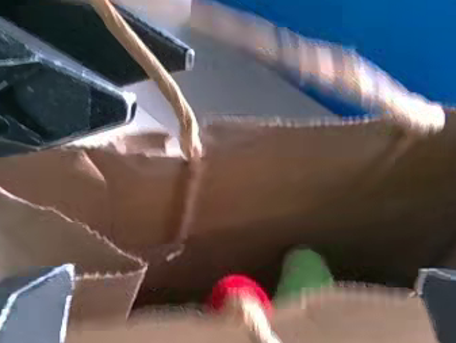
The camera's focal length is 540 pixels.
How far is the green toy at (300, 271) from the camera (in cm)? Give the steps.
Real size ≈ 2.2 cm
Endpoints: (279, 279), (326, 263)
Size in pixels = √((326 − 279)² + (279 − 263)²) = 50 px
Distance from the camera = focal length × real size / size in pixels = 540 × 2.2 / 50 = 23.8 cm
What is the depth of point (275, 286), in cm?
24.5
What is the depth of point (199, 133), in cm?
17.3
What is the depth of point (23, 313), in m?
0.078
